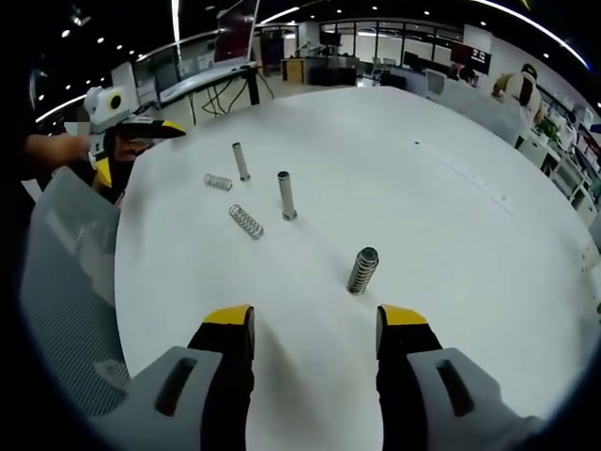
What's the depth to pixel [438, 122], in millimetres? Approx. 491 mm
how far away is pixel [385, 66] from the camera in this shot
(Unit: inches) Approx. 150.2 in
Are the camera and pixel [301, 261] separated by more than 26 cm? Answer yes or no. No
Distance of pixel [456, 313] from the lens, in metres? Approx. 0.139 m
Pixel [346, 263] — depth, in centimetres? Approx. 18.5 cm
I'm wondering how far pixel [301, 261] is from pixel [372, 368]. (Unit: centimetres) Approx. 11.8 cm
